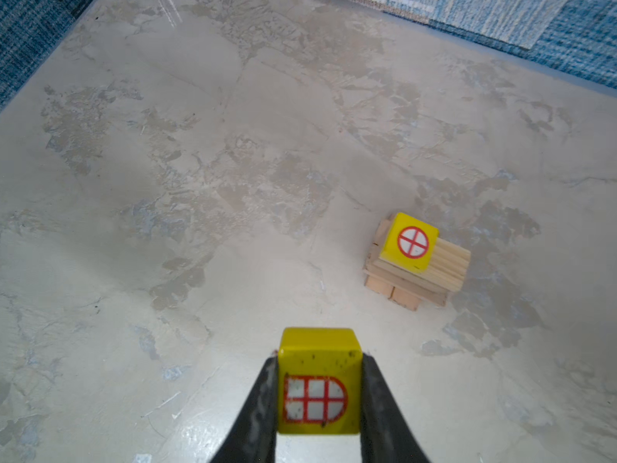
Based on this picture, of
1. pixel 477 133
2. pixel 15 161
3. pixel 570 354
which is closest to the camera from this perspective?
pixel 570 354

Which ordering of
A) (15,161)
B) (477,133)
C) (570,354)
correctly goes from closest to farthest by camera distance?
(570,354) < (477,133) < (15,161)

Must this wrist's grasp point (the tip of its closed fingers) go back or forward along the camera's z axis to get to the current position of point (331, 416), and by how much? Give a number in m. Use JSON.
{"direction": "back", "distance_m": 0.027}

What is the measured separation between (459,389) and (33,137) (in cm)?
54.0

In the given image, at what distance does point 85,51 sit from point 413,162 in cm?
45.3

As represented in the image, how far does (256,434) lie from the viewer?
0.201ft

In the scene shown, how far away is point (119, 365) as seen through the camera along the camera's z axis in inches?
10.19

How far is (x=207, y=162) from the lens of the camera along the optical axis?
0.305 m

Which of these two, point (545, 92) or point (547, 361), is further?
point (545, 92)

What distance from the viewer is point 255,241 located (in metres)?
0.278

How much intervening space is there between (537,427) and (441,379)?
0.277 ft

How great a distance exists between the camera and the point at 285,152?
0.986ft

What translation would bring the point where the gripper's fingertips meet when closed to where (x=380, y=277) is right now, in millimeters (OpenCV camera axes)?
(62, -11, 139)

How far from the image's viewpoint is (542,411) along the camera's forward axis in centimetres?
22.2

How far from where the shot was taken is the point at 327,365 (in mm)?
89

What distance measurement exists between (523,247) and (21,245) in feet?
1.744

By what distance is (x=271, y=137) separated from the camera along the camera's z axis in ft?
1.006

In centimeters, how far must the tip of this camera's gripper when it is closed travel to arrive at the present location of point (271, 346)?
16.9

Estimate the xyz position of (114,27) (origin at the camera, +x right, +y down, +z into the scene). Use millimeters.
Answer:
(-268, -264, 368)

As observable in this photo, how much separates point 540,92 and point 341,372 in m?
0.388

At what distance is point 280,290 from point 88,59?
38.9 cm

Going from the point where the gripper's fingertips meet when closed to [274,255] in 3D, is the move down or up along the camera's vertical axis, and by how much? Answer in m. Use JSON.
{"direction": "up", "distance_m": 0.026}

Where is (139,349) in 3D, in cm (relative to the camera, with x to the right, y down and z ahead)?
(-16.3, 10.7, 26.1)

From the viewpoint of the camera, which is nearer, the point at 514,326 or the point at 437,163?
the point at 514,326

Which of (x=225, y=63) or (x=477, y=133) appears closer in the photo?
(x=477, y=133)

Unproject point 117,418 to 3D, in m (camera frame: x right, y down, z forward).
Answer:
(-0.174, 0.161, 0.248)

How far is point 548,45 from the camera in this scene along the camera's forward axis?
1.017ft
